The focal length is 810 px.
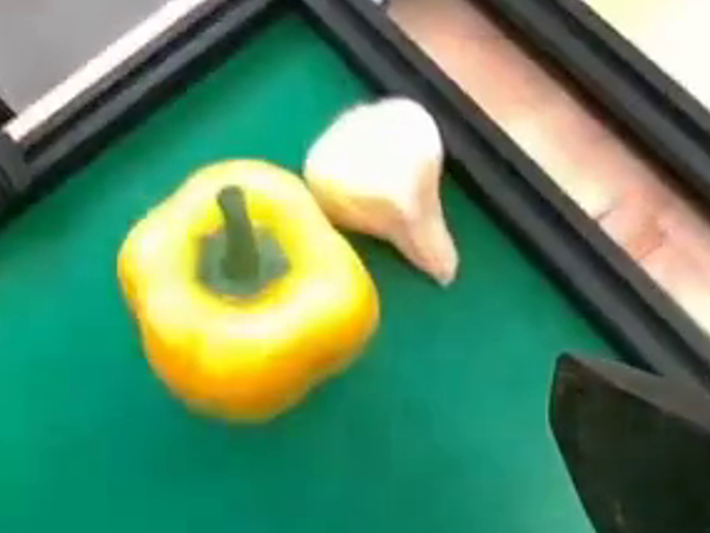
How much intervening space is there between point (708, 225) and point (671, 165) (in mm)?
25

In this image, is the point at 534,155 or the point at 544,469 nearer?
the point at 544,469

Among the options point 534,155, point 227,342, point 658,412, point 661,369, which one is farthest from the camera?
point 534,155

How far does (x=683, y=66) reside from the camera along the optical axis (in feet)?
1.025

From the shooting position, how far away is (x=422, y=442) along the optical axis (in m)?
0.289

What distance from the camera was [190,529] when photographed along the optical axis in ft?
0.934

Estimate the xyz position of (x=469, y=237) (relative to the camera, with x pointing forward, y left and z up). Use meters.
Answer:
(0.310, -0.040, 0.011)

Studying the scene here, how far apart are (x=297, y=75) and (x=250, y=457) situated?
15.4 centimetres

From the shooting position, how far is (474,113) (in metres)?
0.307

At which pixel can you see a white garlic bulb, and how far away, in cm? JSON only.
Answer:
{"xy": [387, 183], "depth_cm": 27.8}

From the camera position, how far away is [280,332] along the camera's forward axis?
9.01 inches

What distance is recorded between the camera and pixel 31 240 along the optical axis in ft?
1.049

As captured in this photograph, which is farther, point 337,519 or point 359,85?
point 359,85

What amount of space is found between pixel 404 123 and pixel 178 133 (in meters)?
0.100

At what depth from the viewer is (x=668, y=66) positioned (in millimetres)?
313

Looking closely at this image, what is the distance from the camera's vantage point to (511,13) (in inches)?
12.70

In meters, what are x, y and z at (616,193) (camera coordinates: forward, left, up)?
(0.313, -0.092, 0.027)

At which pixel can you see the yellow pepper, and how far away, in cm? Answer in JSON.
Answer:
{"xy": [250, 290], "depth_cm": 23.2}

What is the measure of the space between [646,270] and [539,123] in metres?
0.066
